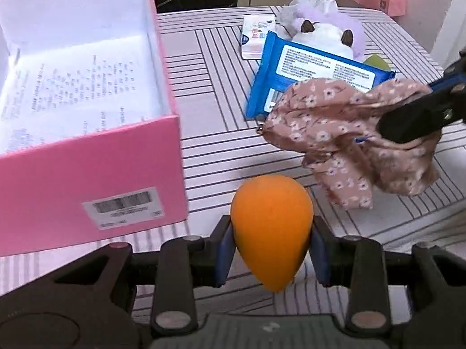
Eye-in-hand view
The width across the orange teardrop sponge at 270,209 works out to 3.3 cm.
In the real world, the longest dimension of the orange teardrop sponge at 270,209 is about 5.0 cm.
The orange teardrop sponge at 270,209 lies at roughly 13.9 cm from the camera.
Going straight from the pink box at 57,64 to the blue packet at 286,62 covers 28.1 cm.
